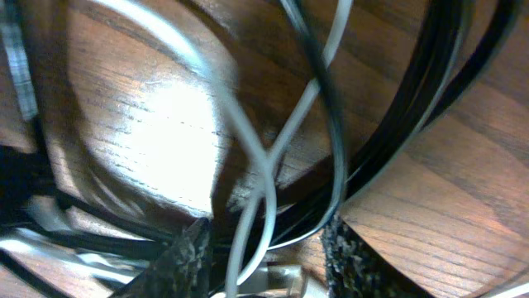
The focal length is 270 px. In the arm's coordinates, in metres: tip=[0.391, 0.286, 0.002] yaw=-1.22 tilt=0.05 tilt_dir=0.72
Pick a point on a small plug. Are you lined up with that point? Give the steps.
Small plug: at (281, 277)
Where the gripper would land: (262, 234)
Gap right in the image ≈ 0.008 m
Gap up in the image ≈ -0.027 m
Image right, in the arm's axes = (cos(yaw), sin(yaw)) = (cos(-1.22), sin(-1.22)) = (0.344, -0.939)
Image up, in the arm's axes = (-sin(yaw), cos(yaw)) = (0.939, 0.344)
Move = gap right × image right + gap up × image up = 0.008 × (0.344, -0.939) + (-0.027) × (0.939, 0.344) = (-0.023, -0.017) m
Target = tip + move = (0.391, 0.286) + (-0.023, -0.017) = (0.368, 0.269) m
Distance to move = √((-0.023)² + (-0.017)²) = 0.029 m
Lined up (within 0.02 m)? 0.029 ≥ 0.02, so no
